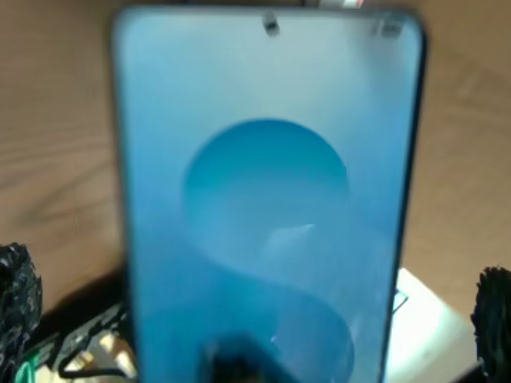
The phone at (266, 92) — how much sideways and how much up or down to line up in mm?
2 mm to the right, 34 mm up
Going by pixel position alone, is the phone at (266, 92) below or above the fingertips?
Above
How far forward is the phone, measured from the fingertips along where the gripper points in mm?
About 25 mm
